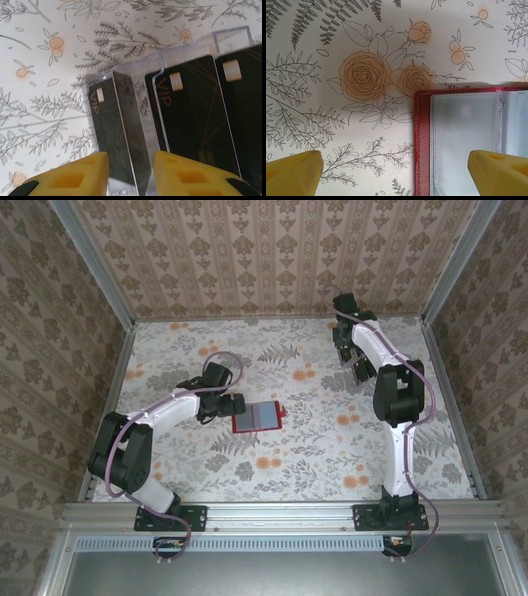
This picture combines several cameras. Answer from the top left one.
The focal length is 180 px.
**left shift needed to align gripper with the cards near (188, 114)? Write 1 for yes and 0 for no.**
0

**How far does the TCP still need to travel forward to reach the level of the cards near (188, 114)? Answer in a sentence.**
Moving straight along its axis, the tool tip reaches the level of the cards near (188, 114) after 31 millimeters.

